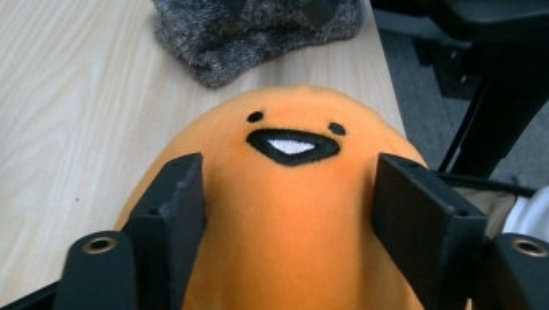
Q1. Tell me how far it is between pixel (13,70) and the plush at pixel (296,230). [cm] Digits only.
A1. 27.0

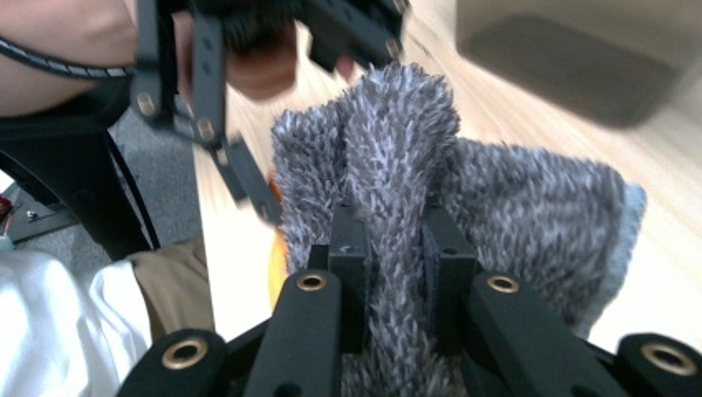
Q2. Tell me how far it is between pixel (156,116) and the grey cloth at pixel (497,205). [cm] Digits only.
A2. 12.1

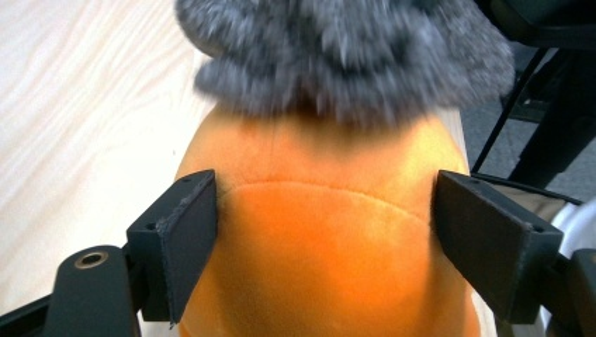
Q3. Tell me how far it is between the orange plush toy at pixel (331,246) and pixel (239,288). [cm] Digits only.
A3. 3.0

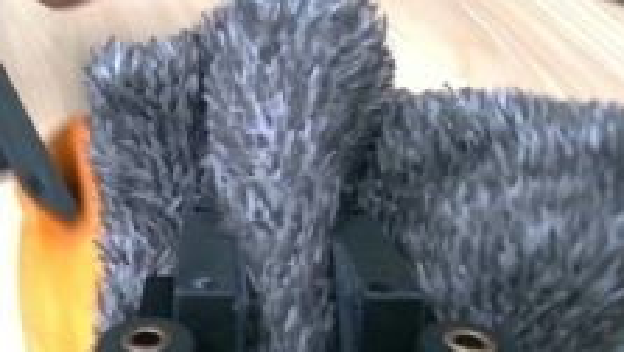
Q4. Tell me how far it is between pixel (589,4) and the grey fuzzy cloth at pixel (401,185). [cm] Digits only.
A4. 25.8

